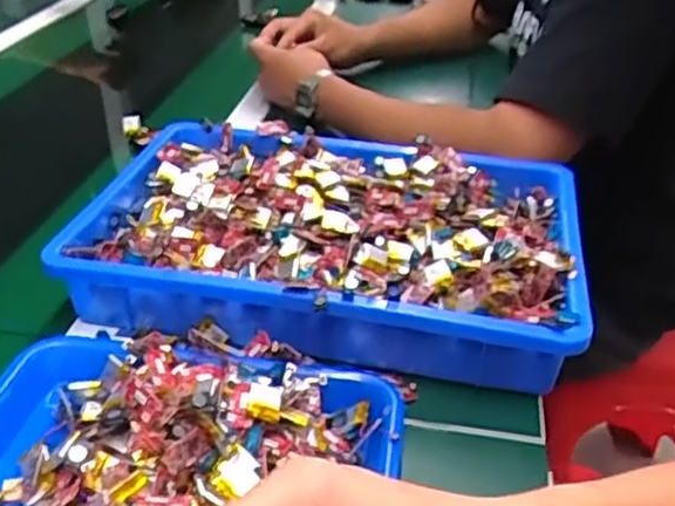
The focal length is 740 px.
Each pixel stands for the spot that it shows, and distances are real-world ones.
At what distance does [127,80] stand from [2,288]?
1.831 ft

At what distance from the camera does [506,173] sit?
0.644m

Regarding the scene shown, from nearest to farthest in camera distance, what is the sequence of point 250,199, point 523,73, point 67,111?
point 250,199 < point 523,73 < point 67,111

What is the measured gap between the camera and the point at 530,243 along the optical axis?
52.8 cm

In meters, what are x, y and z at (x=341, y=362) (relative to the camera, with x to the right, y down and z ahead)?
(0.003, 0.076, 0.515)

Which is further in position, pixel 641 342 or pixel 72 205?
pixel 72 205

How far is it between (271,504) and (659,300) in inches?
31.21

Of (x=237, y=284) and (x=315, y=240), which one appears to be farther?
(x=315, y=240)

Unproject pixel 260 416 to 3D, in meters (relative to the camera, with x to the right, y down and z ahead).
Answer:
(-0.043, 0.092, 0.420)

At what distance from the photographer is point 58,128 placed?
4.406 ft

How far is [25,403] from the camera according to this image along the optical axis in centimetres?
47.7

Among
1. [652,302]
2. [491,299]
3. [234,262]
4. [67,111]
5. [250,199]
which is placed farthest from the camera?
[67,111]

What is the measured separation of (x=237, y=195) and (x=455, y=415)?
0.255 metres

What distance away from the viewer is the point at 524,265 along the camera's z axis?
1.662ft

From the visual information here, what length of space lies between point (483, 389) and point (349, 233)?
0.521 feet

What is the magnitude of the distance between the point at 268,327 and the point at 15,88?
37.62 inches

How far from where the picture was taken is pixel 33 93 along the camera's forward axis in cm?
126.8

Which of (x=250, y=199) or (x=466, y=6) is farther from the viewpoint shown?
(x=466, y=6)

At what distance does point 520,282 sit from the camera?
0.505 metres

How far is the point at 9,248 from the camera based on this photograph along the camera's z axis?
1491 millimetres

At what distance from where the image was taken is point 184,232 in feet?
1.819

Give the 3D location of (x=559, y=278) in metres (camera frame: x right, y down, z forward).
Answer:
(0.150, 0.017, 0.504)

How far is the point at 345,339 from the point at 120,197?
9.49 inches
